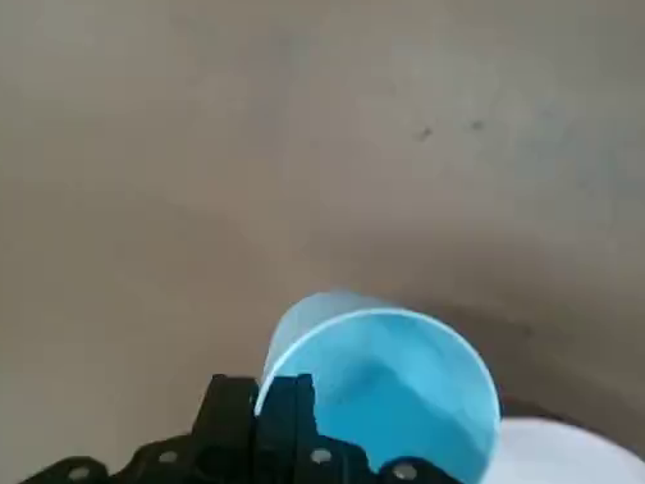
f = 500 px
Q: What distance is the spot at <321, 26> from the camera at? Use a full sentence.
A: From the viewpoint of this photo, the spot at <321, 26> is 35.0 cm away.
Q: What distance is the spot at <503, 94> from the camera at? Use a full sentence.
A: From the viewpoint of this photo, the spot at <503, 94> is 31.6 cm away.
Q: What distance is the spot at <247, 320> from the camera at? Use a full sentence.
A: From the viewpoint of this photo, the spot at <247, 320> is 39.5 cm away.
